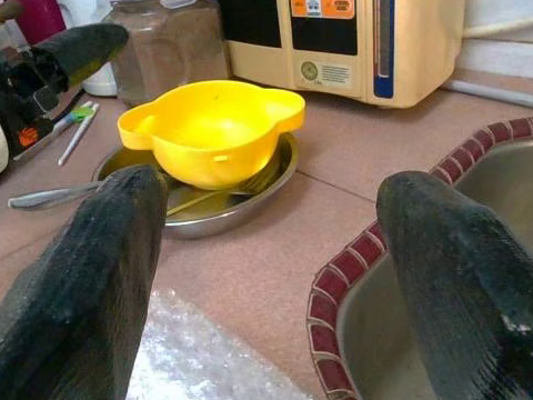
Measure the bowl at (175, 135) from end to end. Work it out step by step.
Physical size ≈ 11.8 cm
Edge pixels: (120, 135), (279, 135)
Size in pixels = 279 - 120 = 159 px
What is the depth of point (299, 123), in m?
0.347
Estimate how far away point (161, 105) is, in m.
0.372
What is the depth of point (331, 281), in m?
0.266
